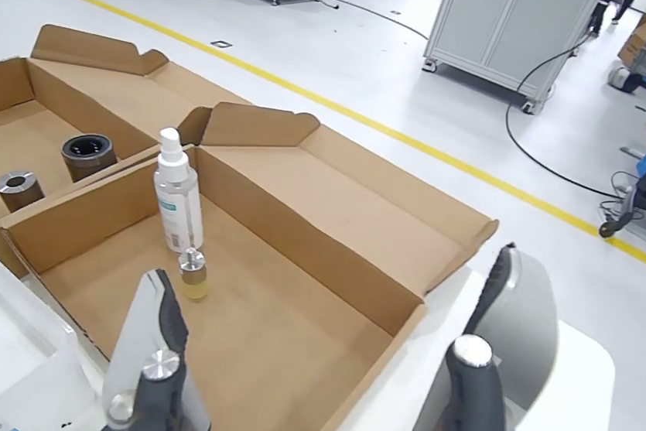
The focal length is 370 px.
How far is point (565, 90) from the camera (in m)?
2.924
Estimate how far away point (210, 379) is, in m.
0.322
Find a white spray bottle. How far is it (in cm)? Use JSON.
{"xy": [177, 200], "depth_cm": 35.2}
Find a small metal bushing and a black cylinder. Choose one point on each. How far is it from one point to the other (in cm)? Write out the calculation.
Small metal bushing: at (18, 188), depth ≈ 36.6 cm
Black cylinder: at (87, 155), depth ≈ 38.2 cm
Offset in the image plane ≈ 7.3 cm
Depth offset = 38.2 - 36.6 = 1.6 cm
Distance = √(offset in the image plane² + depth offset²) = √(7.3² + 1.6²) = 7.5 cm
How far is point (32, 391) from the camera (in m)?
0.222
